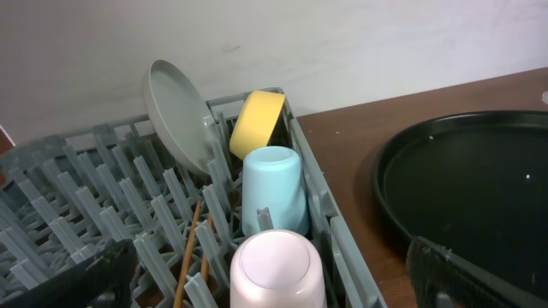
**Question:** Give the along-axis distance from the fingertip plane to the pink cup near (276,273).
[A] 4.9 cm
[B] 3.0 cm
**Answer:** [A]

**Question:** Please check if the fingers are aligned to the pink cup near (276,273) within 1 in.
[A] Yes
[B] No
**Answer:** [B]

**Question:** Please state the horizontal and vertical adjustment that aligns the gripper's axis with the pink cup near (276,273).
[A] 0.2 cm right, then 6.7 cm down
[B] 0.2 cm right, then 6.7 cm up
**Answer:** [A]

